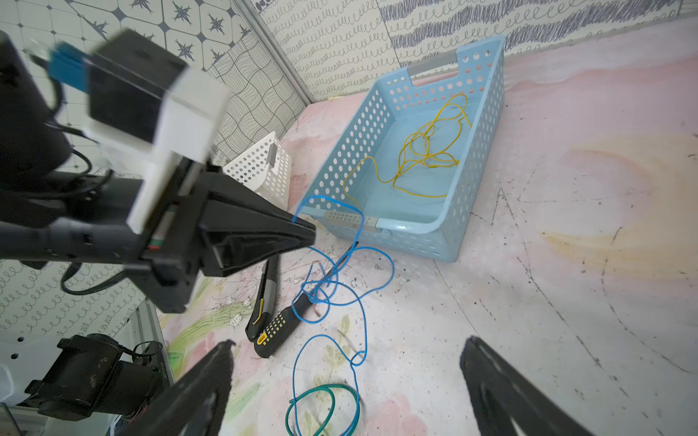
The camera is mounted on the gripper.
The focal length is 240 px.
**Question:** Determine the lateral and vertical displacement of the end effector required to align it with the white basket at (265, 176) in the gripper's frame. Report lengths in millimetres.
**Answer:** Left: 159 millimetres / down: 64 millimetres.

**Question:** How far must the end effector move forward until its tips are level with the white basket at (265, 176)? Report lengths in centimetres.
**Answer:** 38.9 centimetres.

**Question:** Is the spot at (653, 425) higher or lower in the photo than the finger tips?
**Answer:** Lower.

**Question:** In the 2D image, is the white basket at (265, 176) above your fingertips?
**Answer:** Yes.

